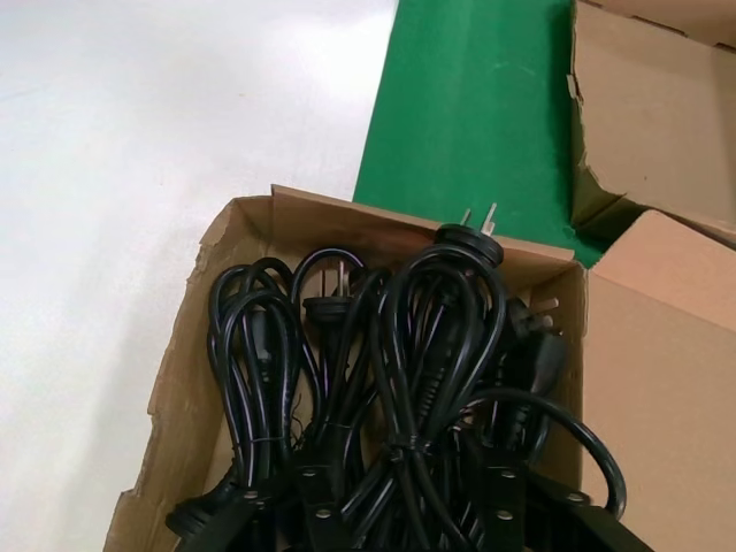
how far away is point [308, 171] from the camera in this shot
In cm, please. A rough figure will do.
about 31 cm
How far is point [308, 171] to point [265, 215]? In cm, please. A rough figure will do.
about 7 cm
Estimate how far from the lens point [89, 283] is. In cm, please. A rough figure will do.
about 26 cm
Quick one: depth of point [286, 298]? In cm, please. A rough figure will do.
about 25 cm
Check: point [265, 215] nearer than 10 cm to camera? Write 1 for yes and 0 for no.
0
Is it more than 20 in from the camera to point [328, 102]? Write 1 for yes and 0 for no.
0
